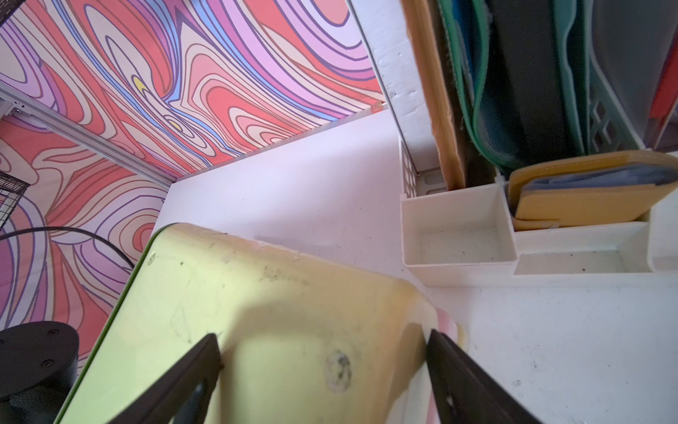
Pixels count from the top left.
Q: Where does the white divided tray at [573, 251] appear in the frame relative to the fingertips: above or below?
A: above
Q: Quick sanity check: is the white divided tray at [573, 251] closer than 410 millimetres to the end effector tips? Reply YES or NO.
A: YES
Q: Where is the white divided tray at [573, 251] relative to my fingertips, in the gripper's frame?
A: right 219 millimetres, down 37 millimetres, forward 116 millimetres
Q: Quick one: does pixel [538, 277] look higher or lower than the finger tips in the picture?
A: higher
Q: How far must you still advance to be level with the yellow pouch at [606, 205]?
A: about 82 millimetres
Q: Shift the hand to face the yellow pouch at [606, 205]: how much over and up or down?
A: right 184 millimetres, up 21 millimetres
